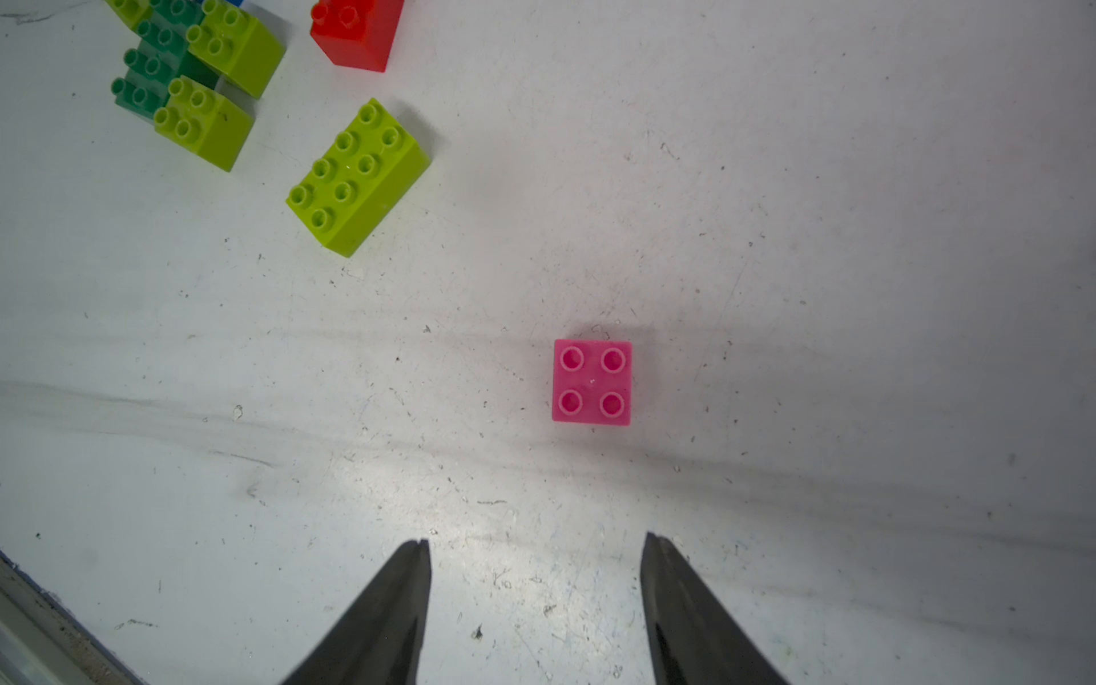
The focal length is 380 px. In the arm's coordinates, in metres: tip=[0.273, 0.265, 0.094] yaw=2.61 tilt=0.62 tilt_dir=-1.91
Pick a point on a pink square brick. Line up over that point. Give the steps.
Pink square brick: pixel (591, 383)
Going straight down, the gripper lands at: (559, 490)
Offset right in the picture ≈ 0.015 m
Offset up in the picture ≈ 0.044 m
Picture right, in the arm's axes = (cos(yaw), sin(yaw)) = (cos(2.61), sin(2.61)) = (-0.862, 0.507)
Picture up, in the arm's axes = (-sin(yaw), cos(yaw)) = (-0.507, -0.862)
Move = offset right * picture right + offset up * picture up = 0.015 * (-0.862, 0.507) + 0.044 * (-0.507, -0.862) = (-0.035, -0.030) m
Target = tip + move = (0.273, 0.265) + (-0.035, -0.030) = (0.238, 0.235) m
Length of the move = sqrt((-0.035)^2 + (-0.030)^2) = 0.046 m
Already lined up (within 0.02 m)? 0.046 >= 0.02, so no
